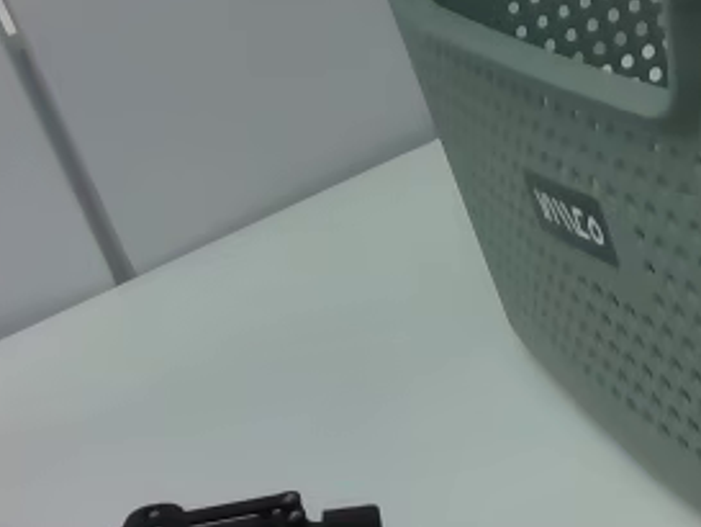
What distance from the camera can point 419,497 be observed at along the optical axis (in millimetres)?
566

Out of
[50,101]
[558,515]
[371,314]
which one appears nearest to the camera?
[558,515]

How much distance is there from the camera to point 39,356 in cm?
81.7

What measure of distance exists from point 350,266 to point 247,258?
78mm

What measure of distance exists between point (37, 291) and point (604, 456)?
414mm

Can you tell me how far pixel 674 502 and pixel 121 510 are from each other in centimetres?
23.7

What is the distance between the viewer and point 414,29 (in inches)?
20.58

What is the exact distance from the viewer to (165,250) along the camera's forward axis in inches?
34.58

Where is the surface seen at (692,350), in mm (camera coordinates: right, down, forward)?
(94, 24, 427)

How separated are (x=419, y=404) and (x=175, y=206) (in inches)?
11.39

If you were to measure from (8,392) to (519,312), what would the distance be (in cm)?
31.0

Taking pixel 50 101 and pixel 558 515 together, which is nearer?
pixel 558 515

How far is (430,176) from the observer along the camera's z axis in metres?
0.852

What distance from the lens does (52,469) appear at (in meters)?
0.694

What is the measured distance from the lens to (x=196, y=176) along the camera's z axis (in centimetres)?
87.0

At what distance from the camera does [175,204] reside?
0.872 metres

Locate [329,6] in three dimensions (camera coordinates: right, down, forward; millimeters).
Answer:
(-11, -143, 863)

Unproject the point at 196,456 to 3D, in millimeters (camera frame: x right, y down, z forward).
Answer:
(-64, 81, 656)

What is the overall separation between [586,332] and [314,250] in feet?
1.051

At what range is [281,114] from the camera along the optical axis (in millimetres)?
875

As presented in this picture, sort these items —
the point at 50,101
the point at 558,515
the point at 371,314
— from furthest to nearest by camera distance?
the point at 50,101 > the point at 371,314 > the point at 558,515
